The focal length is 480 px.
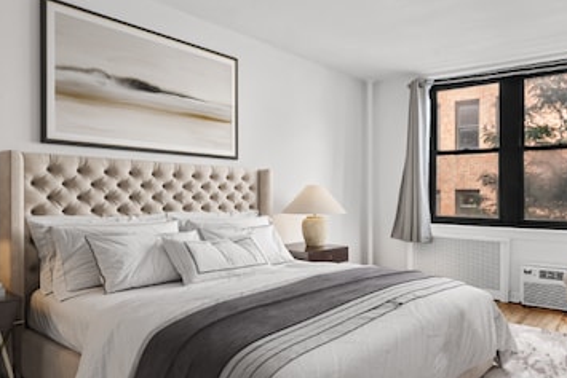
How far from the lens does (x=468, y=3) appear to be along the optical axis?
3.42 m

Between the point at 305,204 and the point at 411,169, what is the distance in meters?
1.61

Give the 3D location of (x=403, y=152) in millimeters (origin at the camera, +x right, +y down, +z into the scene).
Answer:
(1416, -433, 5604)

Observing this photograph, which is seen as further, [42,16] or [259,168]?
[259,168]

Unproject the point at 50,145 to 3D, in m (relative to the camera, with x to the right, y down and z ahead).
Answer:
(-1.44, -0.27, 3.06)

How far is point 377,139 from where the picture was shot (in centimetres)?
584

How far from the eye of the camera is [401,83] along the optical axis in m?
5.61

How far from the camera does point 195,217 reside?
355cm

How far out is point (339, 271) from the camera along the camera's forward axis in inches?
118

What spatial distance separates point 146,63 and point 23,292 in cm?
172

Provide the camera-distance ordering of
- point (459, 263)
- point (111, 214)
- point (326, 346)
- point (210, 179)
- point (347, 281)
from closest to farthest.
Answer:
point (326, 346) → point (347, 281) → point (111, 214) → point (210, 179) → point (459, 263)

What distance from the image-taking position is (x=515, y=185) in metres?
4.89

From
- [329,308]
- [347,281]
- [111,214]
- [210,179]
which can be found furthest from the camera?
[210,179]

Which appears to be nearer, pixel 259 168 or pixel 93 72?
pixel 93 72

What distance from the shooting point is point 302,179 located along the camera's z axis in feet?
16.1

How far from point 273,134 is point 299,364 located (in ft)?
10.4

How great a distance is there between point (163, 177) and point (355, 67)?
2.69 m

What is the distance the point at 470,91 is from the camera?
525 centimetres

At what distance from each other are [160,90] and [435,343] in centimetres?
257

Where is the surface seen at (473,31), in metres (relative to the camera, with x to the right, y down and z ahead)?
(1.60, -1.33, 3.97)

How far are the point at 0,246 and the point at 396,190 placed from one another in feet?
13.5

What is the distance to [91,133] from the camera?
10.6 ft

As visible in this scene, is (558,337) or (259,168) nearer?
(558,337)
